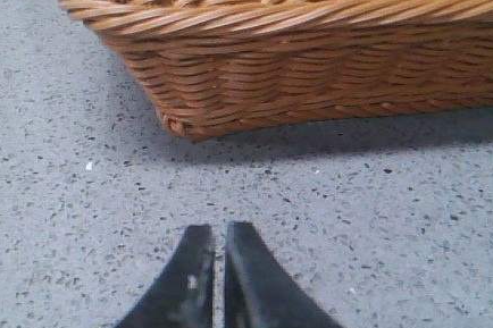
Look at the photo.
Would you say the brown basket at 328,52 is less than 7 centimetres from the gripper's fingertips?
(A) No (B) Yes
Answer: A
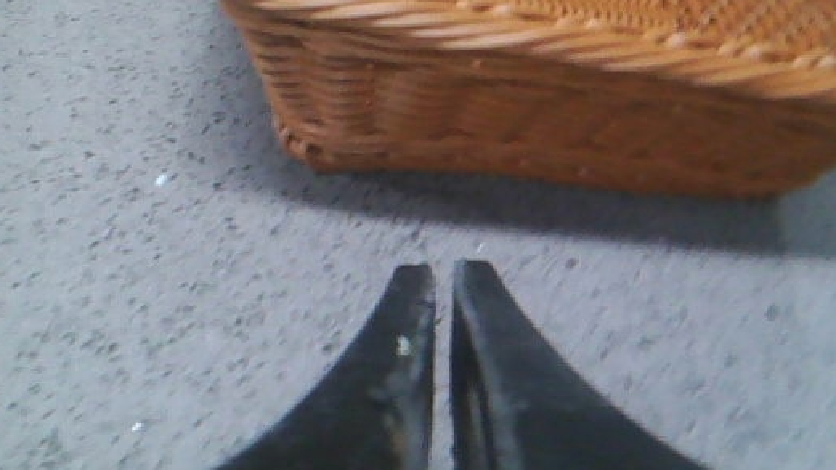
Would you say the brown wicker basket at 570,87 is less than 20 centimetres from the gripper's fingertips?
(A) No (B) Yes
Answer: B
